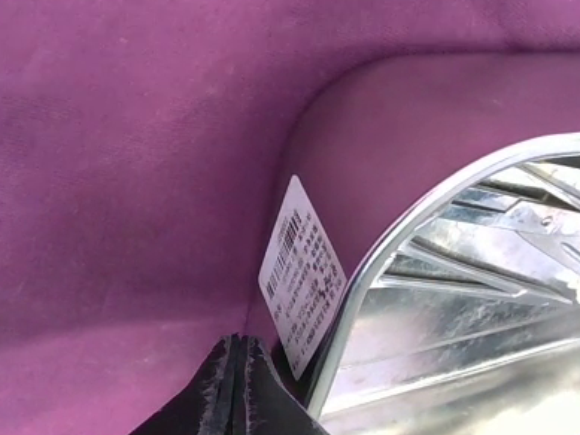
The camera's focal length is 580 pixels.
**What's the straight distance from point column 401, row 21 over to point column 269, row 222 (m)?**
about 0.052 m

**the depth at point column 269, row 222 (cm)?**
about 13.6 cm

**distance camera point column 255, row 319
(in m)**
about 0.153 m

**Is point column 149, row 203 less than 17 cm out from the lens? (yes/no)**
yes

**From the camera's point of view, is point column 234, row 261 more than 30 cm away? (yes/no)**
no

